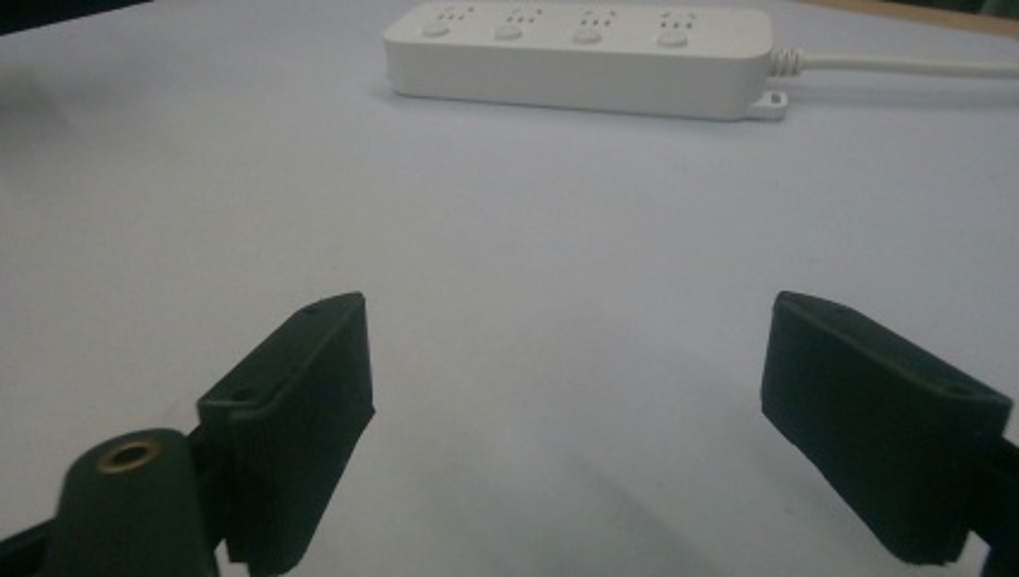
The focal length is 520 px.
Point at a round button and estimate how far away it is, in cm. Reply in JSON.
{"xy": [508, 32], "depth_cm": 27.1}
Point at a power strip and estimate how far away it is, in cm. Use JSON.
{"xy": [669, 61], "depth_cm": 24.2}
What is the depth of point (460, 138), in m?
0.261
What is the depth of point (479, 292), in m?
0.184
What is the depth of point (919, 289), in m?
0.172
